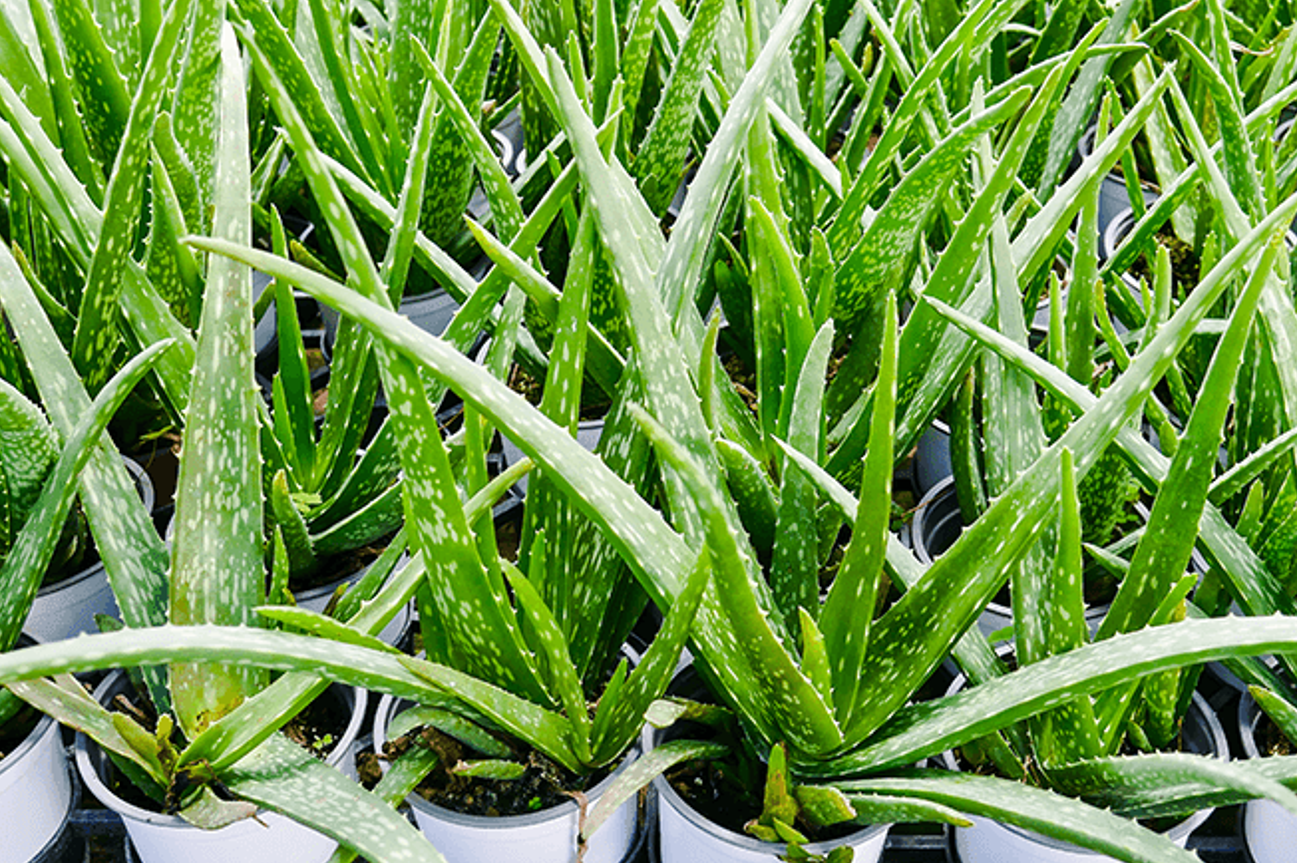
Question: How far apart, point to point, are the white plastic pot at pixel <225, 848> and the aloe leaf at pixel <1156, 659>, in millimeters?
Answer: 347

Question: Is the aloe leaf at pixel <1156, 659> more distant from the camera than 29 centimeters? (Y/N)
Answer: Y.

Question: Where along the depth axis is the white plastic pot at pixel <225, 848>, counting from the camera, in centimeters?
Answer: 69.7

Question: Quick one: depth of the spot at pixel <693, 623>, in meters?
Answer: 0.635

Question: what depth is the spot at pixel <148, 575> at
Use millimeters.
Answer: 701

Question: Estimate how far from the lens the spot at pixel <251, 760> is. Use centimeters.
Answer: 66.0

